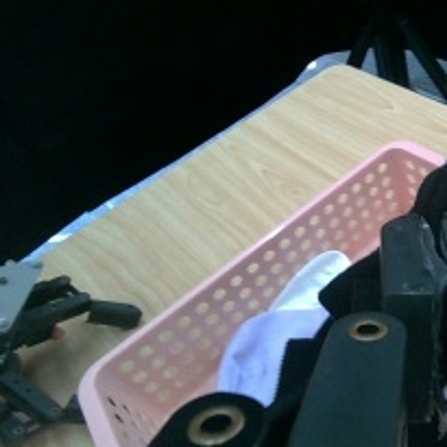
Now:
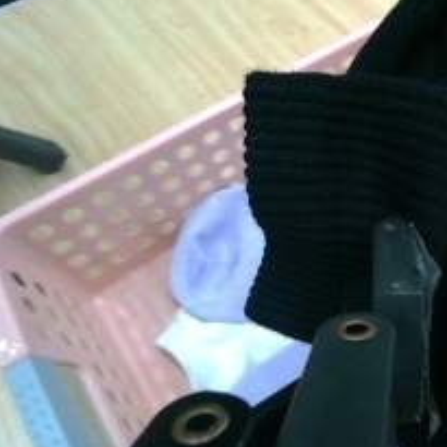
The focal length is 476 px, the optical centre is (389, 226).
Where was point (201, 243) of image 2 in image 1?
[238, 360]
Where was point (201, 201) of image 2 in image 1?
[236, 329]
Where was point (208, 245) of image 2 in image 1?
[243, 362]
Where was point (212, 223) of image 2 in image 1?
[245, 344]
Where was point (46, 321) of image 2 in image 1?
[130, 430]
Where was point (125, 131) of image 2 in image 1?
[182, 288]
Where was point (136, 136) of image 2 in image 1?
[190, 290]
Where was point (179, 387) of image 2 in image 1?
out of view
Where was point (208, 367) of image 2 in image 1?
out of view
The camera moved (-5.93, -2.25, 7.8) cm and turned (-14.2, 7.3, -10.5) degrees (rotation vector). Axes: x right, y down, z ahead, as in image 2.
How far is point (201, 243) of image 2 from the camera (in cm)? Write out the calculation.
Match in image 1: (238, 360)
Lens distortion: small
Without the rotation = (238, 360) rotated by (14.2, -7.3, 10.5) degrees = (162, 207)
Parallax in x = 162 − 201 = -39 px
Pixels from centre = 162 − 389 = -227 px
Depth = (focal length × move right − pixels from centre × move ahead) / parallax = (476 × (-5.93) − (-227) × 7.8) / (-39) = (-2822.68 − (-1770.6)) / (-39) = -1052.08 / (-39) = 27.0 cm
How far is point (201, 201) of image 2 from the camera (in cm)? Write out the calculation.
Match in image 1: (236, 329)
Lens distortion: small
Without the rotation = (236, 329) rotated by (14.2, -7.3, 10.5) degrees = (163, 176)
Parallax in x = 163 − 201 = -38 px
Pixels from centre = 163 − 389 = -226 px
Depth = (focal length × move right − pixels from centre × move ahead) / parallax = (476 × (-5.93) − (-226) × 7.8) / (-38) = (-2822.68 − (-1762.8)) / (-38) = -1059.88 / (-38) = 27.9 cm
